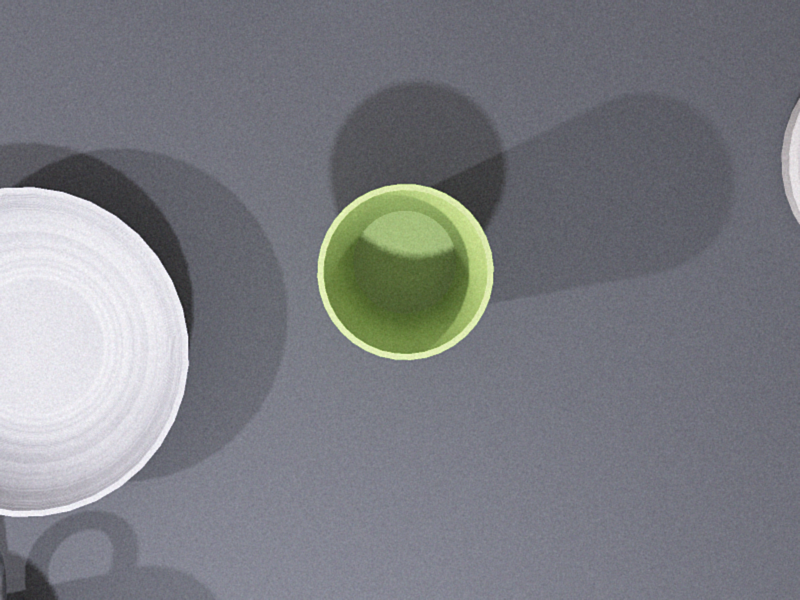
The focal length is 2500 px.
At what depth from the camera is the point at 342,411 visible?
4.602 ft

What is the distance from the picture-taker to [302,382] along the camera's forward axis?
1.402 metres

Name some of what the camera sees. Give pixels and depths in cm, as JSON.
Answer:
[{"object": "cup", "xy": [405, 272], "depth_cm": 139.4}]

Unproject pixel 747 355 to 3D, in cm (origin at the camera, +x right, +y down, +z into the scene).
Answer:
(19.5, 3.1, 140.1)

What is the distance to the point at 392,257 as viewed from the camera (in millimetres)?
1393

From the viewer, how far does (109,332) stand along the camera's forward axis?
139.5 centimetres

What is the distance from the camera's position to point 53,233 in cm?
137.8

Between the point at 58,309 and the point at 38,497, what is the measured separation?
0.107 metres

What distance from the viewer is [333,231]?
1.285m

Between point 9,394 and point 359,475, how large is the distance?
0.660 ft

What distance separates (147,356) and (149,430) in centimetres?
4.4

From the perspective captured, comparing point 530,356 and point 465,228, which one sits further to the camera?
point 530,356

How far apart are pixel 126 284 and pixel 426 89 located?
19.9cm

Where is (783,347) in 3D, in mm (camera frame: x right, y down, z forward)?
(215, 27, 1401)

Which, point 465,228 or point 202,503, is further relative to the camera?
point 202,503

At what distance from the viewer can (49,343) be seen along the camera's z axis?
1396 mm

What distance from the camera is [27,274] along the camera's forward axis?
139.3 cm

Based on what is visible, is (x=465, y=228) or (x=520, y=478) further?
(x=520, y=478)
